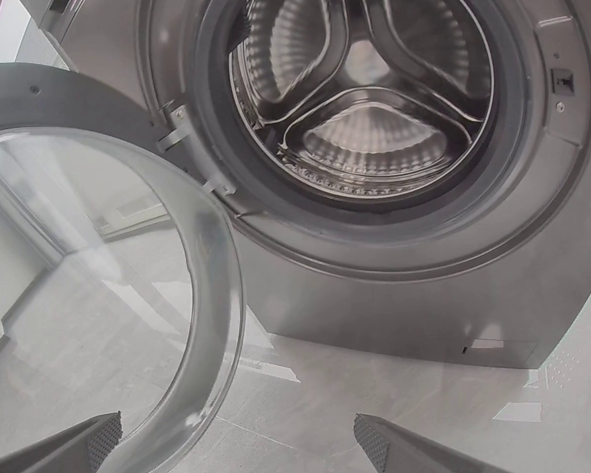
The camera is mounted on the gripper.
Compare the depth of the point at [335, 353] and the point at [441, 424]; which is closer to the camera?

the point at [441, 424]

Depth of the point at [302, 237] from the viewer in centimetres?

approx. 34.6 cm

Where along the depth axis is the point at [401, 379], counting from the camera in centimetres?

approx. 44.2 cm

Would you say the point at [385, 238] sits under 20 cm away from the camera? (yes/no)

no

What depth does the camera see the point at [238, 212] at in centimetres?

approx. 32.9 cm

